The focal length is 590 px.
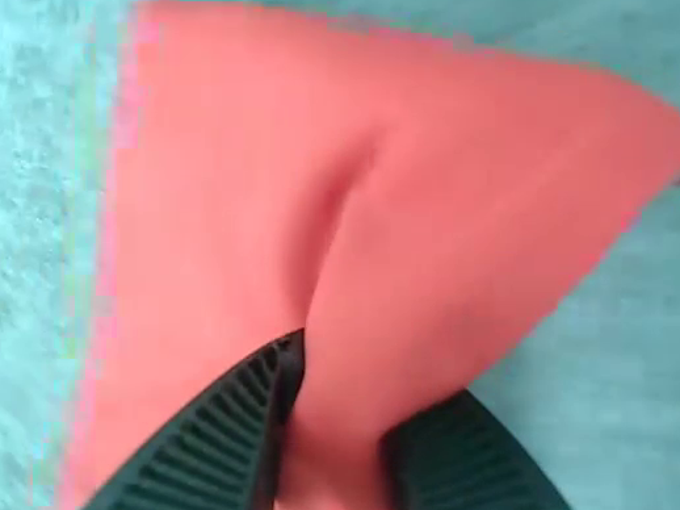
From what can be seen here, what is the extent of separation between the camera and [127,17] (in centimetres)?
18.1

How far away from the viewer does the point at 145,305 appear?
18.7 cm

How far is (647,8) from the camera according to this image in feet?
0.51

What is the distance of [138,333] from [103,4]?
0.10 m

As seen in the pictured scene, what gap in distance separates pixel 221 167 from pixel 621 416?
0.14 meters

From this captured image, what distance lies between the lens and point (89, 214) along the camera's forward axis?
0.638 feet

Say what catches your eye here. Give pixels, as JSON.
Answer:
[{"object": "red shirt", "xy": [382, 175]}]

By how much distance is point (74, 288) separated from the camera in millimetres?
204

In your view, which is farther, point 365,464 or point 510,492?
point 365,464

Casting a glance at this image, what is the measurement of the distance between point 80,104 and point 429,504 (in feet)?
0.54

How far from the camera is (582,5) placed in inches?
6.21

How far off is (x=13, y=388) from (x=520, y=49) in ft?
0.67

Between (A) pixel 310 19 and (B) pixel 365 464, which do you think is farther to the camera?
(A) pixel 310 19

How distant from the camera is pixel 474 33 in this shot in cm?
16.4

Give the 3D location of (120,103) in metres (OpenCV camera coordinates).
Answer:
(-0.066, -0.046, 0.182)

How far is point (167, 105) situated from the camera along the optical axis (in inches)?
6.78

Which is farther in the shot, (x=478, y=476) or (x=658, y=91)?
(x=658, y=91)

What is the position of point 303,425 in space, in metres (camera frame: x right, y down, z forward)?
(-0.007, 0.032, 0.115)
